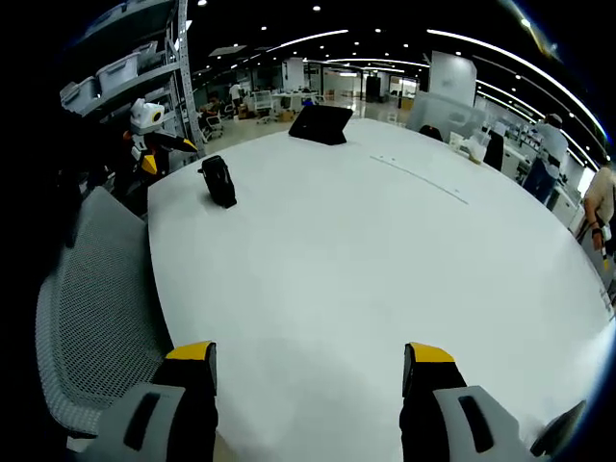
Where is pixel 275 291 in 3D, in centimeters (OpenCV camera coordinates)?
(-4.1, 5.4, 22.9)

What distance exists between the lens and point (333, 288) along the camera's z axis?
0.749 ft

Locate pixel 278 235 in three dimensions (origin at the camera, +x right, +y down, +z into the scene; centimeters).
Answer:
(-4.7, -1.3, 29.4)

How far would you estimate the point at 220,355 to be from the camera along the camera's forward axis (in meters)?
0.175

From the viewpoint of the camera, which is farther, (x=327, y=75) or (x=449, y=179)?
(x=327, y=75)

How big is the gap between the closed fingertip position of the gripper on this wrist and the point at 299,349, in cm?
7.0

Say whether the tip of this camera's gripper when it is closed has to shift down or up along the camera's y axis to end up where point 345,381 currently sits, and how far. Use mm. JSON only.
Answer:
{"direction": "down", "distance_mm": 65}

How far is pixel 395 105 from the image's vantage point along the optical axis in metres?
4.292

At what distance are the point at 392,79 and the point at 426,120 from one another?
17.464 feet

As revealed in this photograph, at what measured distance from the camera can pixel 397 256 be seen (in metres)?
0.255

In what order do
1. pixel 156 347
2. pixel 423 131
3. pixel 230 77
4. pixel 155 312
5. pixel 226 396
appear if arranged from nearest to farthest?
pixel 226 396
pixel 156 347
pixel 155 312
pixel 423 131
pixel 230 77

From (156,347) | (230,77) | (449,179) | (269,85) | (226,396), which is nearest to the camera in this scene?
(226,396)

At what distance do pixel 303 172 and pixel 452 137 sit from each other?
724 mm

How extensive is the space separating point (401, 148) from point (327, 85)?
19.065 feet

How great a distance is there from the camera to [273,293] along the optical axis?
228 mm

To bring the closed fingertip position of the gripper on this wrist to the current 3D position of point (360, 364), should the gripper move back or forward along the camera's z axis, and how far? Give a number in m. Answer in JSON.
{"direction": "forward", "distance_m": 0.041}

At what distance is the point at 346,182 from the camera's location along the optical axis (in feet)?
1.294

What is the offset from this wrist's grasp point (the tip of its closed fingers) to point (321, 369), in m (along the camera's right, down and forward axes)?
(0.006, 0.055, 0.041)

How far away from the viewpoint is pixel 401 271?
0.778 feet

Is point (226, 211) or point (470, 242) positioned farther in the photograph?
point (226, 211)

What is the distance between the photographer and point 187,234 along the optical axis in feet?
1.027

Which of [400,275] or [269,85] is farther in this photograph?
[269,85]

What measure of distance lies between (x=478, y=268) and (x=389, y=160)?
0.369m

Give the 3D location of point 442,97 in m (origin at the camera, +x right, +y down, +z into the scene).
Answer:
(0.749, -0.837, 0.752)

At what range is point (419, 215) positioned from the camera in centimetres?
31.6

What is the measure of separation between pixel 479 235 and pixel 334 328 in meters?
0.308

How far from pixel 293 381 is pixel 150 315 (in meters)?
0.230
